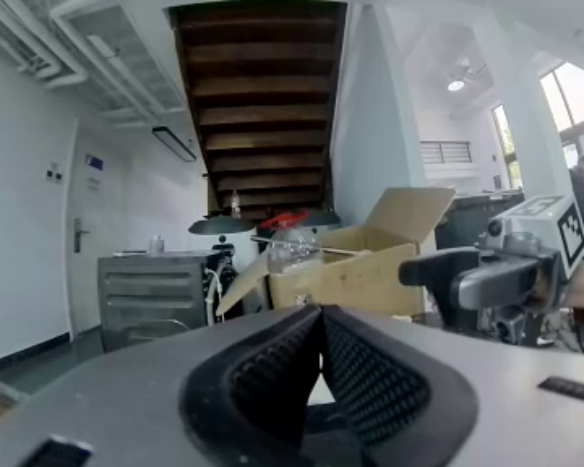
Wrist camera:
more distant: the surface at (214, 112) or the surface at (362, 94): surface at (214, 112)
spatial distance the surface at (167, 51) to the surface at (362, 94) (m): 1.59
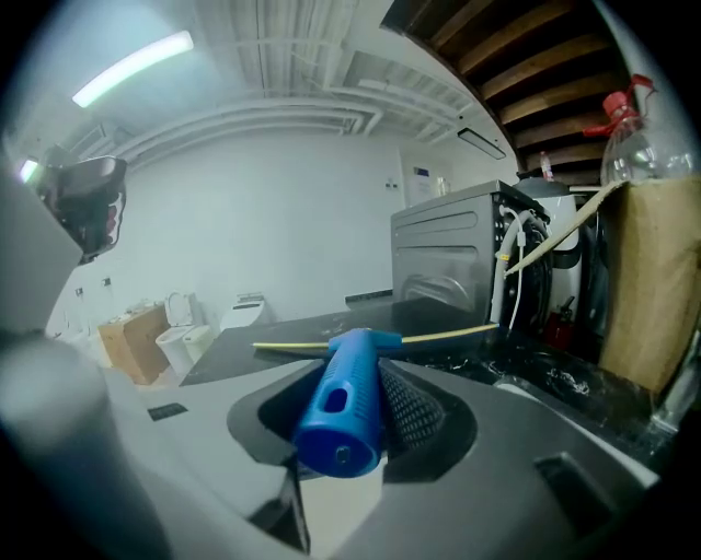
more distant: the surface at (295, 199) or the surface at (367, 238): surface at (367, 238)
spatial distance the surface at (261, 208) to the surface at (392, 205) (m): 1.65
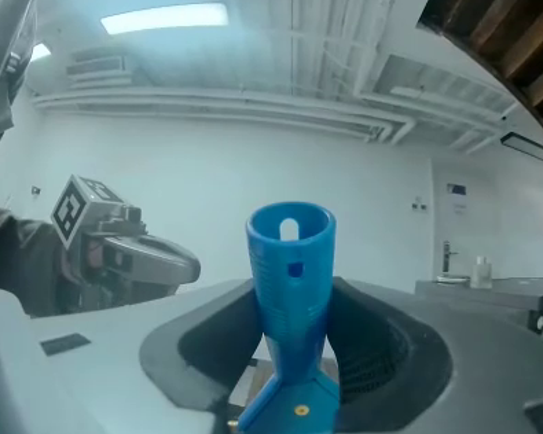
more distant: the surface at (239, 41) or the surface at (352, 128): surface at (352, 128)
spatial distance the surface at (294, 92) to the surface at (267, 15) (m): 0.95
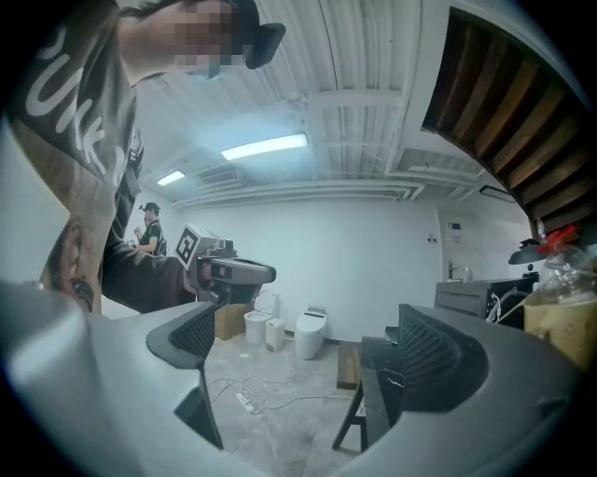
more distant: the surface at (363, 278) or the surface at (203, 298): surface at (363, 278)
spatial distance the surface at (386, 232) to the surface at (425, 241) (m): 0.73
